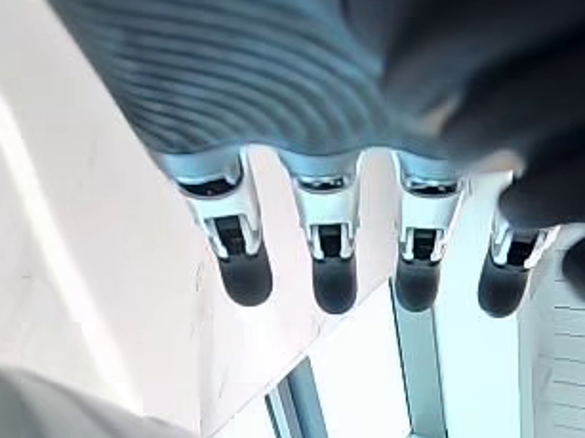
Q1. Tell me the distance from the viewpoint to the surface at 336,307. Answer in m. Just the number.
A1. 0.199

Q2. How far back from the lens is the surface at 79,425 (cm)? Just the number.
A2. 6.6

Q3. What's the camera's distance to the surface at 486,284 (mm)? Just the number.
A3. 169

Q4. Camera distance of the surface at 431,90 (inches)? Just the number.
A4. 2.6

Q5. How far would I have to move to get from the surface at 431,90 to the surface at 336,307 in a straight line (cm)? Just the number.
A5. 14.0

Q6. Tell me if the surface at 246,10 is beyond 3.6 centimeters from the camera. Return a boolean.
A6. true

